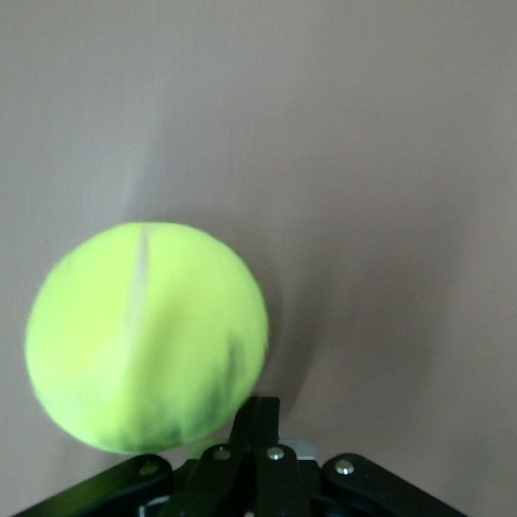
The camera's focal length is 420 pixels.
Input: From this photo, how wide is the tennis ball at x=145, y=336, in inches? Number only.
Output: 2.7
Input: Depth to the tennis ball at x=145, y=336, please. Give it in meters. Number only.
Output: 0.111
